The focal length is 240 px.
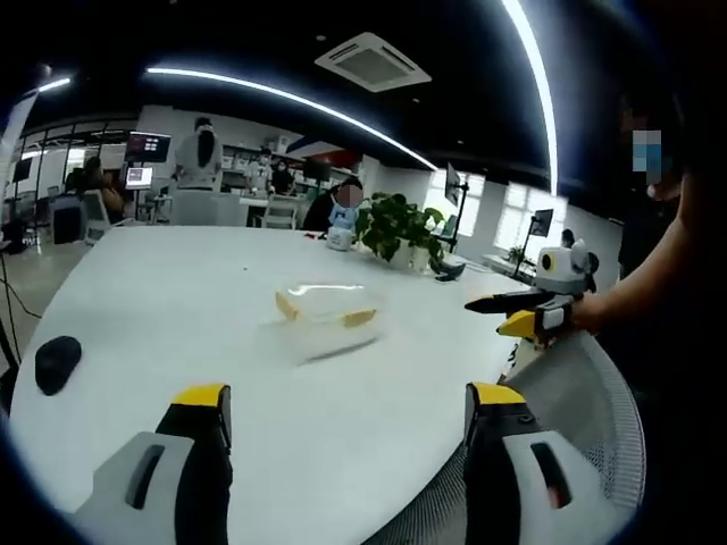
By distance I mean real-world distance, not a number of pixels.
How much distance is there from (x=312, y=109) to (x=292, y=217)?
3.02m

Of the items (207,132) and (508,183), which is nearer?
(207,132)

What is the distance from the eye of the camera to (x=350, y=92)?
10.964 feet

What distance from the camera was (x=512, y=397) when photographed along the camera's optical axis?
80mm

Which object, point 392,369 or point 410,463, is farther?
point 392,369

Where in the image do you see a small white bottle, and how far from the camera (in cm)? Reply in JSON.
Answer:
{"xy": [341, 236], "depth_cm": 104.3}

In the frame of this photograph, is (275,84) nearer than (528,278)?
No

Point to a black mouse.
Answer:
(58, 363)

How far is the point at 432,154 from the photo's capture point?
17.803ft

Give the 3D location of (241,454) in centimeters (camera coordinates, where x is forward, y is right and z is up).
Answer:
(14.9, -10.3, -15.8)

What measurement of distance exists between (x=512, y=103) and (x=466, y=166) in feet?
10.28

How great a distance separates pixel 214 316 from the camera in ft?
1.13

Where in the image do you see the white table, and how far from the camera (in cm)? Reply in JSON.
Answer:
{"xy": [169, 295], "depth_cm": 35.0}

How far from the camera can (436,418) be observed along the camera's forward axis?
0.25 m

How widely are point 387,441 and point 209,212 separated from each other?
1.52 m

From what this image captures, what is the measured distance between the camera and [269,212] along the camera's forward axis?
9.879 feet

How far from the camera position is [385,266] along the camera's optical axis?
3.192 ft

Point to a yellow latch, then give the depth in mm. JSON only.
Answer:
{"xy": [290, 304], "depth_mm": 318}

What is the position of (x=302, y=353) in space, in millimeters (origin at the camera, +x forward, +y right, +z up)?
(325, -79, -111)

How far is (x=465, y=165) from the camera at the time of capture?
5.28 meters

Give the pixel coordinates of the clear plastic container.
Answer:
[327, 319]

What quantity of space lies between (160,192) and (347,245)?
3.12 metres

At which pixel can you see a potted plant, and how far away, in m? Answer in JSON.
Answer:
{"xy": [400, 226], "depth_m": 0.879}
